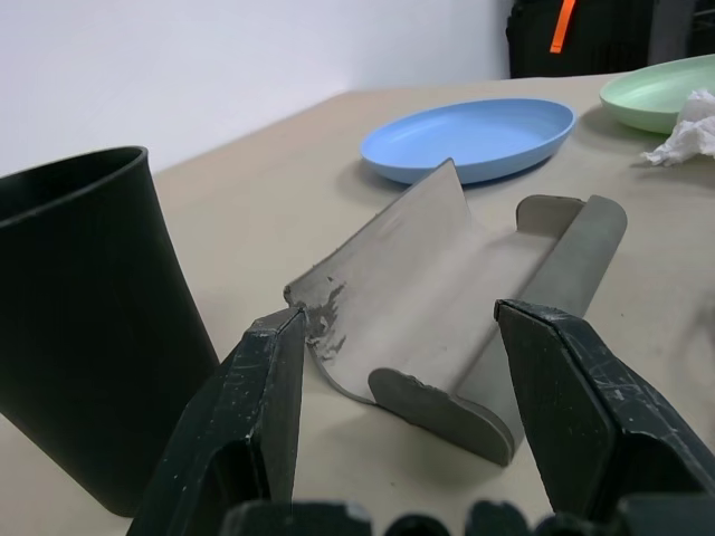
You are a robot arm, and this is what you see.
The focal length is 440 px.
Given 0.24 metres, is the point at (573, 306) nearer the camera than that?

yes

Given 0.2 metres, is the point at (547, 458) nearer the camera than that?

yes

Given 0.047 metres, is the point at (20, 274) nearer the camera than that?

no

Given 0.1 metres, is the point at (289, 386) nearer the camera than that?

yes

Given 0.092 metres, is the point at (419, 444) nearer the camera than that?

no

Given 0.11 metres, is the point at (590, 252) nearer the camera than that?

no

